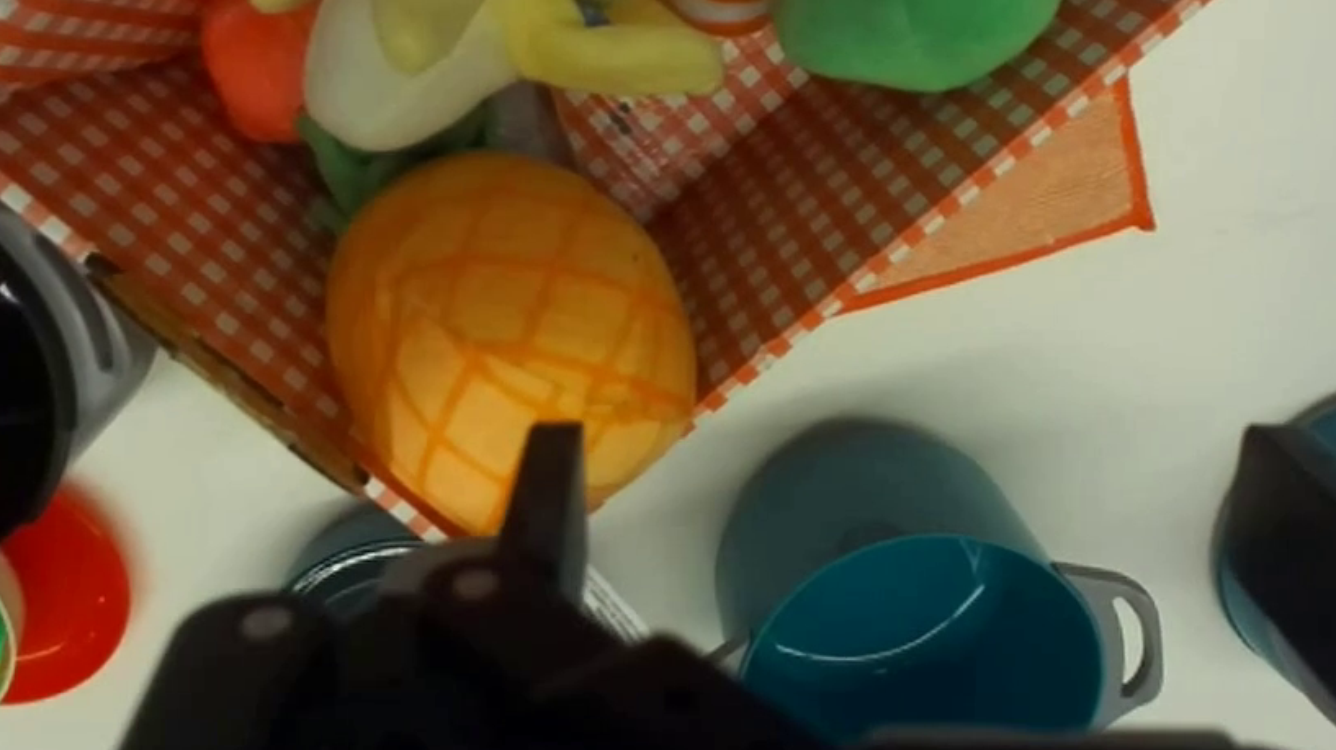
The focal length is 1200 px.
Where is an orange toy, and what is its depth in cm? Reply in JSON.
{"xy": [506, 308], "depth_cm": 25.2}
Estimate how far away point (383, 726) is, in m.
0.113
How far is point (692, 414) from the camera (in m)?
0.288
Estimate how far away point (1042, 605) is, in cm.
39.8
